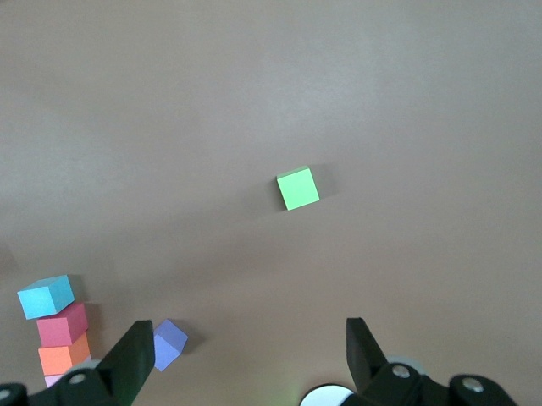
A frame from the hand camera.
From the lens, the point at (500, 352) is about 708 mm away.
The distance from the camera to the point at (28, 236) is 663 mm.
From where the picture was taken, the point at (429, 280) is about 678 mm away.
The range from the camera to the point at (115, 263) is 674 mm.
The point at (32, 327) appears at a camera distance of 700 mm.
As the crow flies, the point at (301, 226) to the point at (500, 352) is 524 mm.
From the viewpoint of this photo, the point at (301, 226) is 659 mm away.
